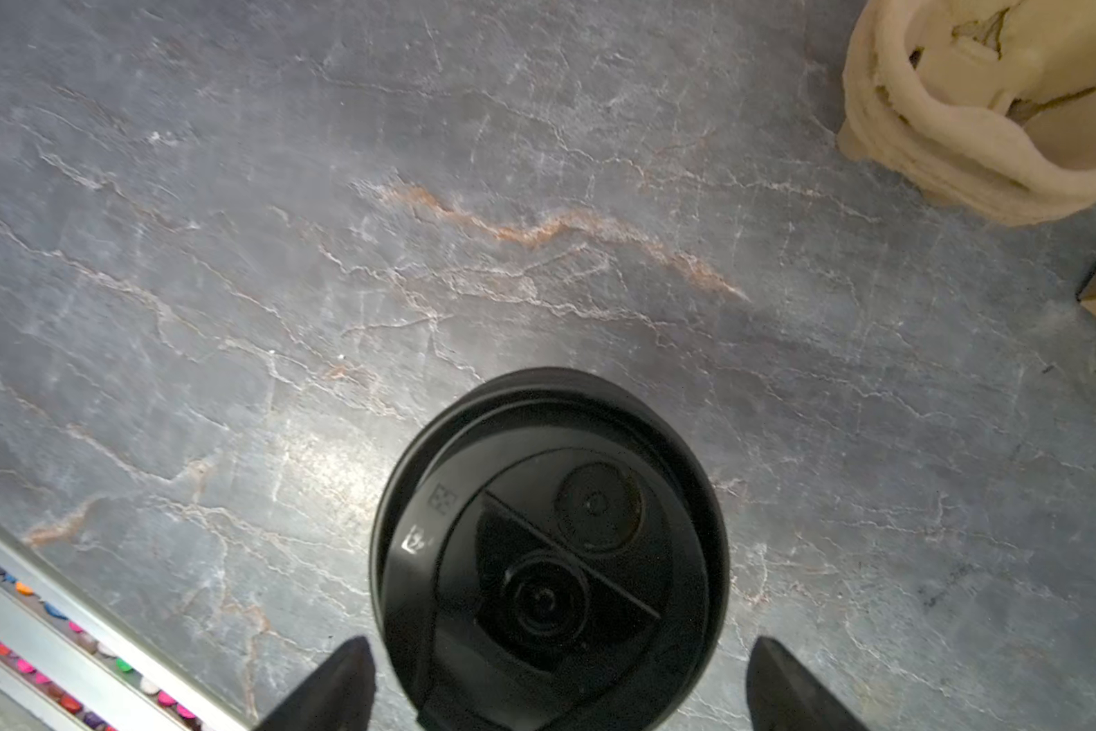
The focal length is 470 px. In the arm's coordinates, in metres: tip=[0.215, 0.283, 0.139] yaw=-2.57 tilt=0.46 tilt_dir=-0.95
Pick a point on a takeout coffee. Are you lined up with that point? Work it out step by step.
Takeout coffee: at (549, 576)
Going straight down, the gripper lands at: (553, 648)
Gap right in the image ≈ -0.001 m
Gap up in the image ≈ 0.015 m
Image right, in the arm's axes = (cos(yaw), sin(yaw)) = (cos(-2.57), sin(-2.57)) = (-0.841, -0.541)
Image up, in the arm's axes = (-sin(yaw), cos(yaw)) = (0.541, -0.841)
Move = gap right · image right + gap up · image up = -0.001 · (-0.841, -0.541) + 0.015 · (0.541, -0.841) = (0.009, -0.012) m
Target = tip + move = (0.215, 0.283) + (0.009, -0.012) = (0.224, 0.271) m
Length of the move = √(0.009² + (-0.012)²) = 0.015 m
Lined up (within 0.02 m)? 0.015 < 0.02, so yes
